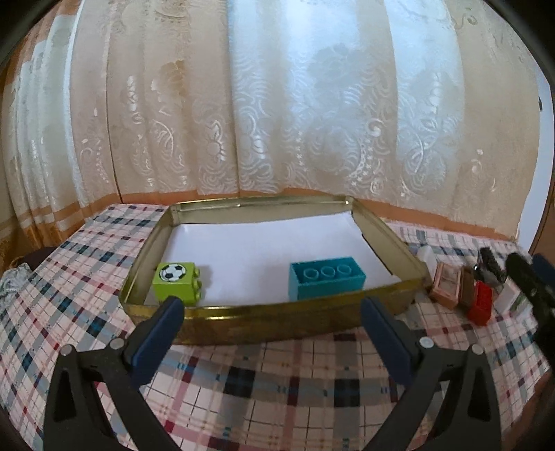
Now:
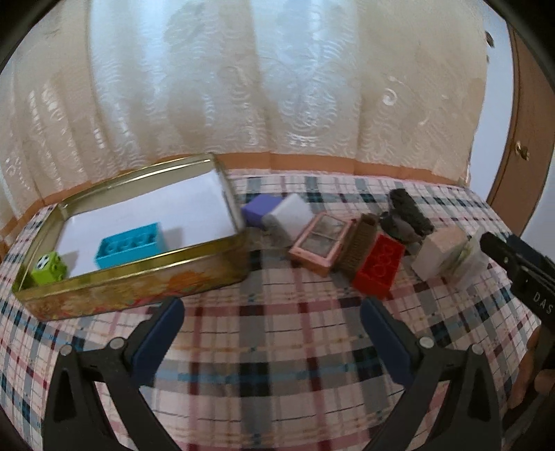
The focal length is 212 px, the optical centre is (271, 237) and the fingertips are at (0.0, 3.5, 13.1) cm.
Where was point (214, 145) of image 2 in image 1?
[347, 188]
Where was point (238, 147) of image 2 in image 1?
[367, 194]
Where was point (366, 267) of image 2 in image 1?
[478, 302]
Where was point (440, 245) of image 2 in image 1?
[514, 288]
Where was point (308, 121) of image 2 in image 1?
[423, 182]
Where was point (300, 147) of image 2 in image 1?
[412, 203]
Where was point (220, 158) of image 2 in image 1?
[362, 203]
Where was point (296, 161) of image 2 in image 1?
[406, 214]
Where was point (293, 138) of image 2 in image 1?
[409, 194]
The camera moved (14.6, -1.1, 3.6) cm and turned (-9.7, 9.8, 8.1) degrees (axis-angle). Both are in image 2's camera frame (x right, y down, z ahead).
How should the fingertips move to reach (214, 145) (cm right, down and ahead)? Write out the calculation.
In image 1: (347, 188)
Lens distortion: too large to triangulate
Depth ~ 30.7 cm
Right of the camera ~ -9.1 cm
Down from the camera ~ -14.6 cm
Offset = (right, down, depth) - fingertips = (-9.1, -14.6, 30.7) - (0.0, 3.5, 13.1) = (-9.1, -18.1, 17.6) cm
Would the fingertips close on that exact spot? no
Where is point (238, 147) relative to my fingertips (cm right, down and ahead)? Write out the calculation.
In image 1: (367, 194)
Lens distortion: too large to triangulate
Depth ~ 30.9 cm
Right of the camera ~ -5.3 cm
Down from the camera ~ -14.1 cm
Offset = (right, down, depth) - fingertips = (-5.3, -14.1, 30.9) - (0.0, 3.5, 13.1) = (-5.3, -17.6, 17.8) cm
Would the fingertips close on that exact spot? no
